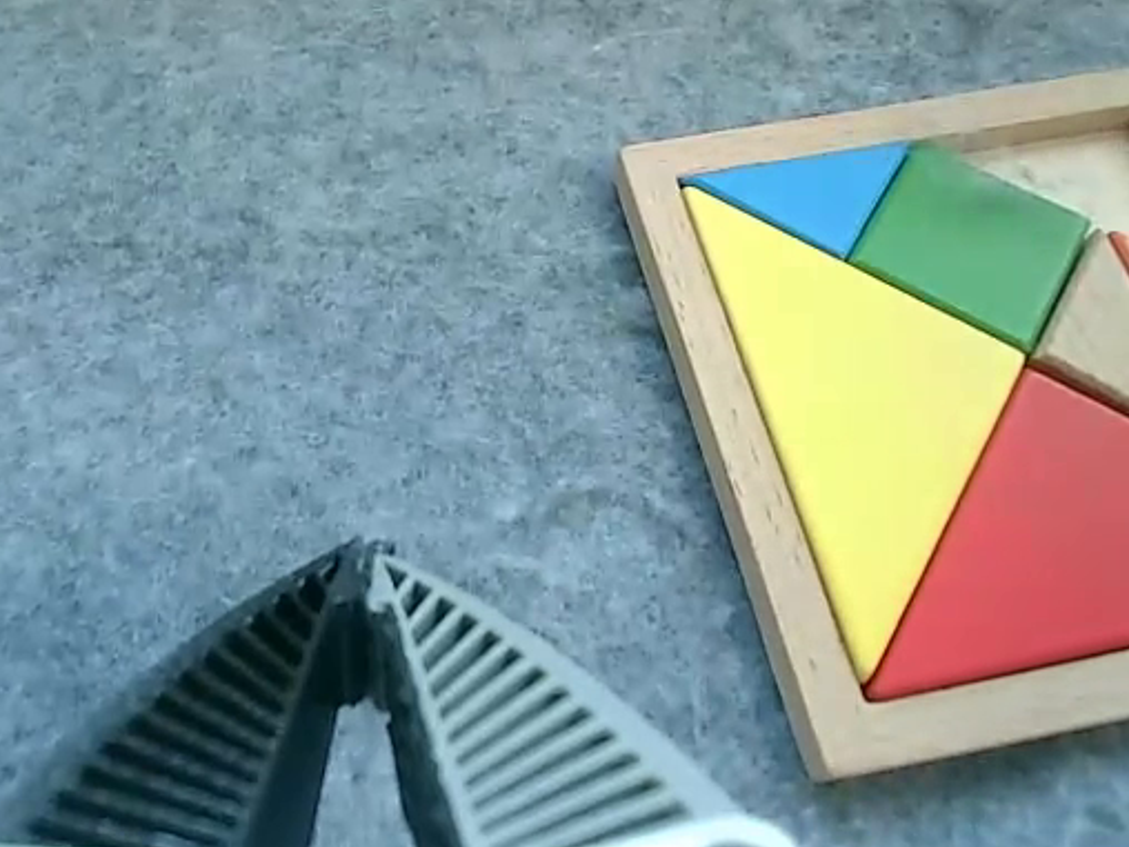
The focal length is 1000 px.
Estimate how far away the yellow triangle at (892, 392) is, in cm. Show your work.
Physical span ~ 4.7 cm
Endpoints: (772, 436), (1015, 349)
Span in pixels = sqrt((1015 - 772)**2 + (436 - 349)**2) = 258 px
Depth = focal length * physical span / span in pixels = 1000 * 4.7 / 258 = 18.2 cm
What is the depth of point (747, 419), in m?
0.173
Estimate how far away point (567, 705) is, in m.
0.096
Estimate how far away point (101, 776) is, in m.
0.086
